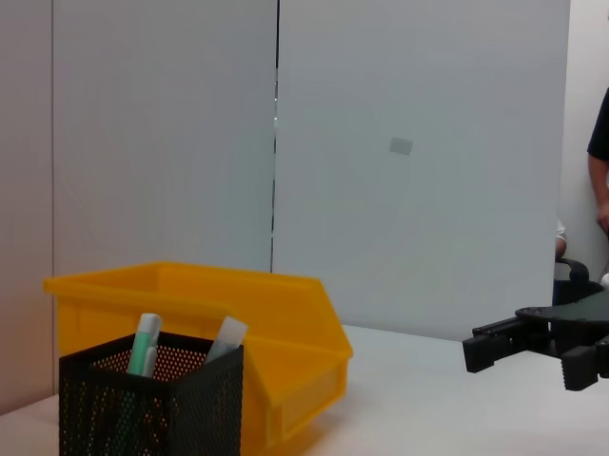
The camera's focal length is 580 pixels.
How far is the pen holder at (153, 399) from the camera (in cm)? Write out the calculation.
True span ≈ 9.6 cm
Edge pixels: (59, 394), (242, 394)
Span in pixels = 242 - 59 = 183 px
Depth = focal length * true span / span in pixels = 580 * 9.6 / 183 = 30.4 cm
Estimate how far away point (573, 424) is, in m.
0.521
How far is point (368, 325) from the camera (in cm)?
85.7
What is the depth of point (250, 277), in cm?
53.7
